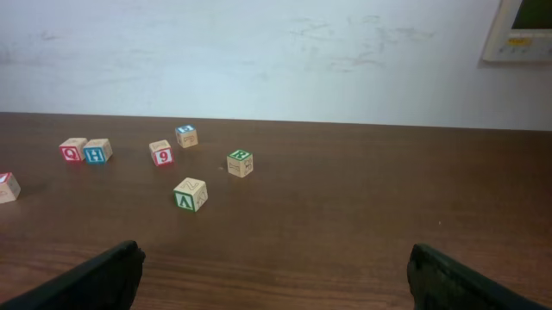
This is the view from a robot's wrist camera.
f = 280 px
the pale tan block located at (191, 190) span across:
4.5 cm
